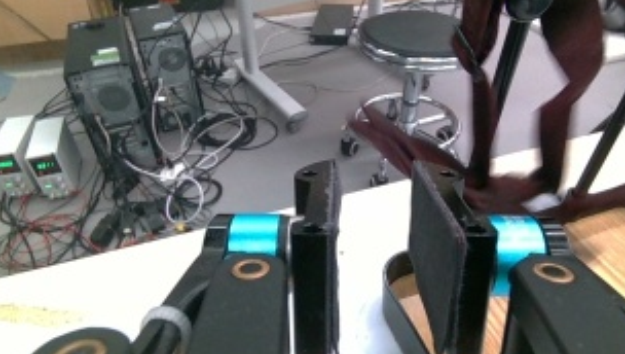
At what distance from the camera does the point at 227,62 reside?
1.98m

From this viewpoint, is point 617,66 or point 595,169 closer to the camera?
point 595,169

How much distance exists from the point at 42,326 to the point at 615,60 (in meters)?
2.32

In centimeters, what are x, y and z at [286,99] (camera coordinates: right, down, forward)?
(-9.1, -27.9, 162.3)

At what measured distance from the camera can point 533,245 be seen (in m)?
0.08

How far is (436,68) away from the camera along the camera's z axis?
1036 mm

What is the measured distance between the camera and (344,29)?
2.16 metres

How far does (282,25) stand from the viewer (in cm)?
235.7

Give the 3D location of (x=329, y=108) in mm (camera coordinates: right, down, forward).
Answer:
(69, -261, 1698)

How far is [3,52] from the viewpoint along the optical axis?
81.09 inches

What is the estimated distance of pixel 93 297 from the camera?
0.29 meters

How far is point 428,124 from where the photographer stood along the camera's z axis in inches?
58.21

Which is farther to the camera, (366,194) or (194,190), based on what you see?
(194,190)

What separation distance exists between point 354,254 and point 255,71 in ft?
5.20

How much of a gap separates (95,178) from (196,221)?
426mm

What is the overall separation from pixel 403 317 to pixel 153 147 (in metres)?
1.28

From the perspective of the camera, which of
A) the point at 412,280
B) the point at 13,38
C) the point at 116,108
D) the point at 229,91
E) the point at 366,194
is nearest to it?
the point at 412,280

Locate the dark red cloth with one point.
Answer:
(554, 87)
